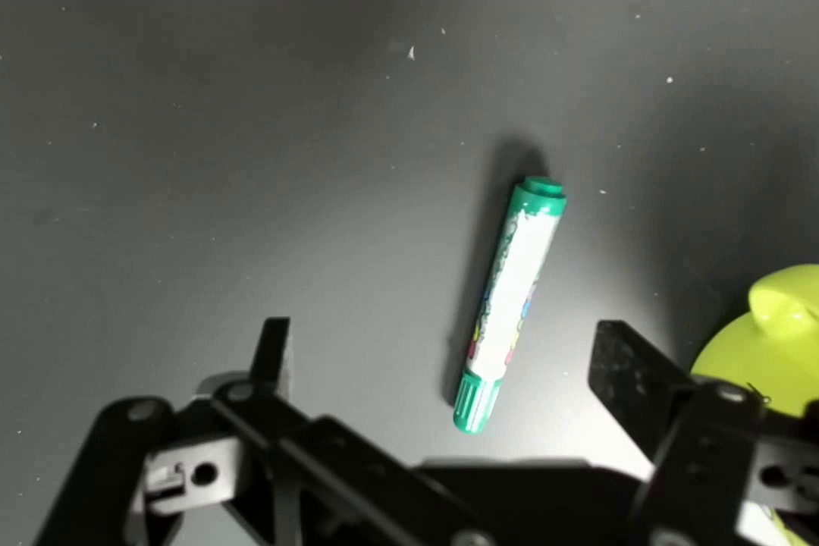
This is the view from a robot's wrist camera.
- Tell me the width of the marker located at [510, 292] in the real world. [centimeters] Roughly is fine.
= 2
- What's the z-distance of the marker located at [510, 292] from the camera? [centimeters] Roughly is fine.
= 22
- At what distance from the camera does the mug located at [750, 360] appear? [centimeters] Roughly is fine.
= 22
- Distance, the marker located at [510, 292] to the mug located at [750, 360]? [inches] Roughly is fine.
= 4
